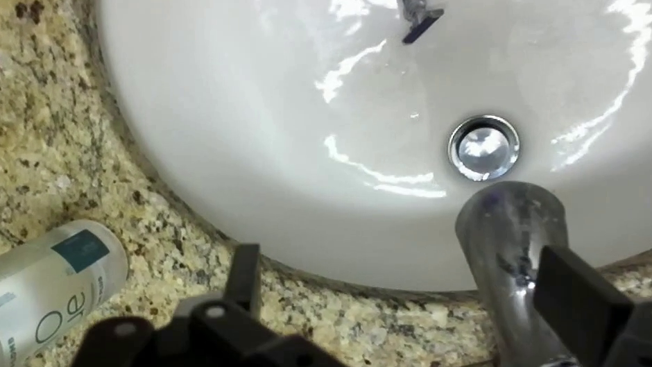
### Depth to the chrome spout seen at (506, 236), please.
I'd estimate 201 mm.

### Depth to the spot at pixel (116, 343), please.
I'd estimate 100 mm.

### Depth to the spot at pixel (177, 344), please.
I'd estimate 109 mm.

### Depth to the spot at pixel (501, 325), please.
I'd estimate 208 mm.

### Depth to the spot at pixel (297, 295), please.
I'd estimate 312 mm.

